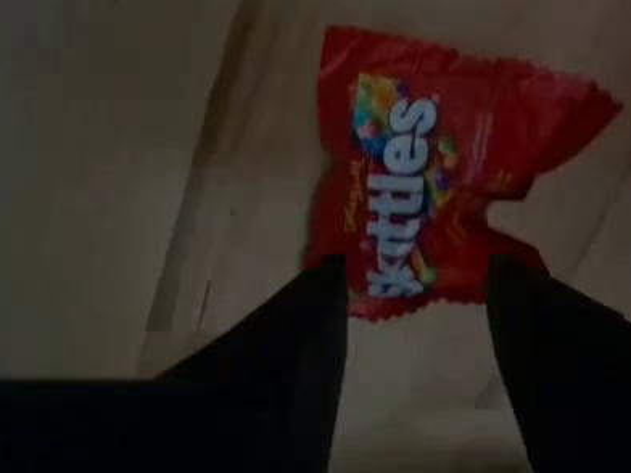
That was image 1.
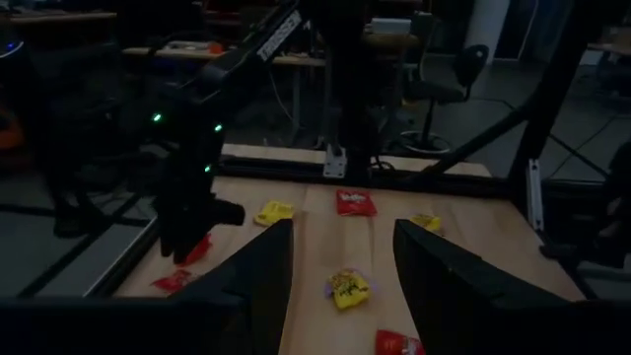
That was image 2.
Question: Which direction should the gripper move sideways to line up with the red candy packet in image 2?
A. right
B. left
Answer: B. left

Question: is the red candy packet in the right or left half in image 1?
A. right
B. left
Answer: A. right

